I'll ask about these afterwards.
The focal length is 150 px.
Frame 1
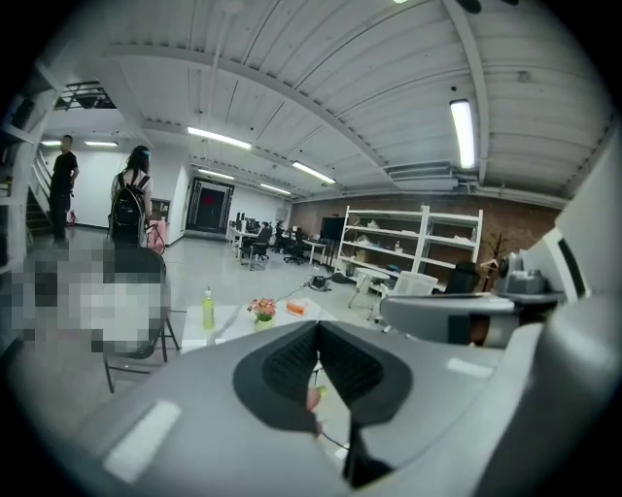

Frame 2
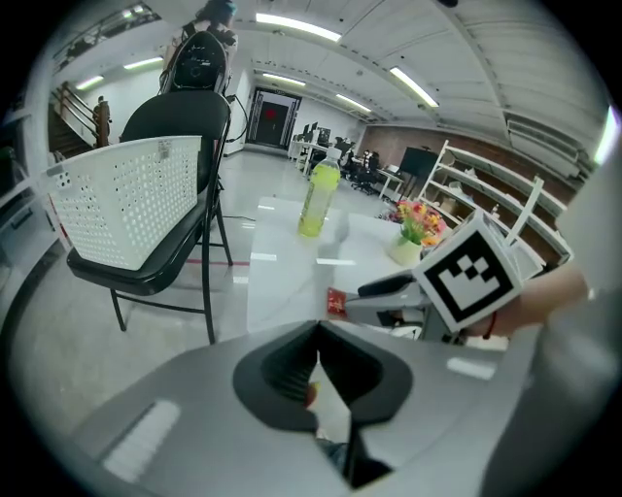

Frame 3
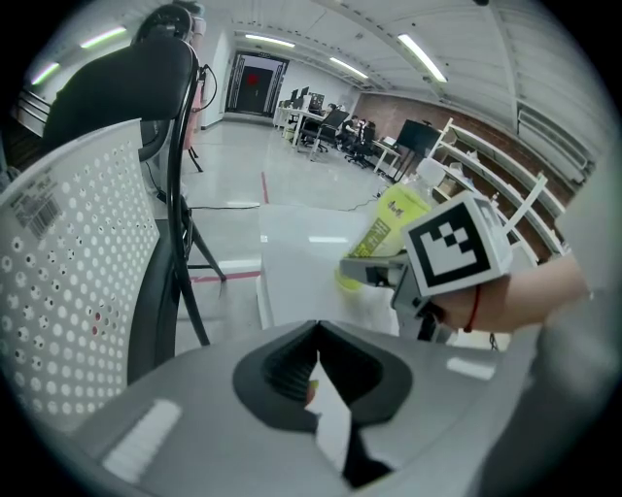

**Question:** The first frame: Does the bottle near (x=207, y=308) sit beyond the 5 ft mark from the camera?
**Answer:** nope

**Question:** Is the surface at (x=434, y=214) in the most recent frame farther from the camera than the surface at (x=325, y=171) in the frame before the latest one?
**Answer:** nope

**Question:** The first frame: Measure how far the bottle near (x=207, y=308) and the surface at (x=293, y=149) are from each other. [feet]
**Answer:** approx. 11.4 ft

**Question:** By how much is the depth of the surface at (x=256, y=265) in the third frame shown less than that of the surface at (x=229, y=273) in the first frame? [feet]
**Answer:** 6.3 ft

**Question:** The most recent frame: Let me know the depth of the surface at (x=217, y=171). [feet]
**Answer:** approx. 3.9 ft

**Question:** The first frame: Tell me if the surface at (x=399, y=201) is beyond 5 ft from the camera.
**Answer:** yep

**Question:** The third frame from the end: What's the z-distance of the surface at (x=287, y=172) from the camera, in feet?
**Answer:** approx. 14.4 ft

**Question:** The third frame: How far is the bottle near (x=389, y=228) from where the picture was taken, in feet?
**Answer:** approx. 0.5 ft

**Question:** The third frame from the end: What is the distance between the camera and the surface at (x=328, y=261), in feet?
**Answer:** approx. 15.8 ft

